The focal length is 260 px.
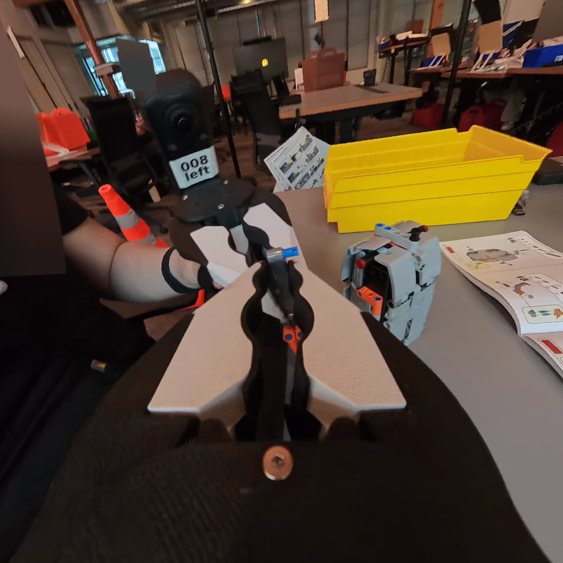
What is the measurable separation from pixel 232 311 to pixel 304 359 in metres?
0.034

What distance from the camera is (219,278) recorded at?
0.557ft

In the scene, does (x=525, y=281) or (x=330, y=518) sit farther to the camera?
(x=525, y=281)

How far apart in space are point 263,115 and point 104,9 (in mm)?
6147

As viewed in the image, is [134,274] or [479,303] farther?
[134,274]

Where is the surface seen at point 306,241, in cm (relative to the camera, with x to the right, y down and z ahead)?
(4.4, -7.1, 45.1)

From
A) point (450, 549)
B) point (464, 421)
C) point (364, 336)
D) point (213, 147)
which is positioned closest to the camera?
point (450, 549)

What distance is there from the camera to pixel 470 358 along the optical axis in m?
0.238

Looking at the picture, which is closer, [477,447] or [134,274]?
[477,447]

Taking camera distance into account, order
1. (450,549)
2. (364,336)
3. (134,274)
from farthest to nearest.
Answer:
(134,274) > (364,336) > (450,549)

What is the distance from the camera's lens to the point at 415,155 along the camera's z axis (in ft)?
1.746

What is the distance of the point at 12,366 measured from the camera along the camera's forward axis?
8.10 inches

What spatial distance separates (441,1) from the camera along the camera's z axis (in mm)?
4793

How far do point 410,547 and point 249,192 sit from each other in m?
0.222

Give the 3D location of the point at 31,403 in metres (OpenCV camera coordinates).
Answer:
(-0.201, 0.098, 0.205)

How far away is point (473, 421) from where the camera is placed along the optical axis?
0.197 m

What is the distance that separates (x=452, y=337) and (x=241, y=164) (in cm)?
402.2

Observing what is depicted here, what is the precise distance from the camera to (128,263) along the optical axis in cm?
36.5

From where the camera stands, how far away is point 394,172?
37.1cm

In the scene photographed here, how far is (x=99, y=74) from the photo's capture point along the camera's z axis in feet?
12.678

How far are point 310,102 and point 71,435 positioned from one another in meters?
1.879

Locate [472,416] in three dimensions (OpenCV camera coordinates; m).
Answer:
(0.150, 0.106, 0.200)

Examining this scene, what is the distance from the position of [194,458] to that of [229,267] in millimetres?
125
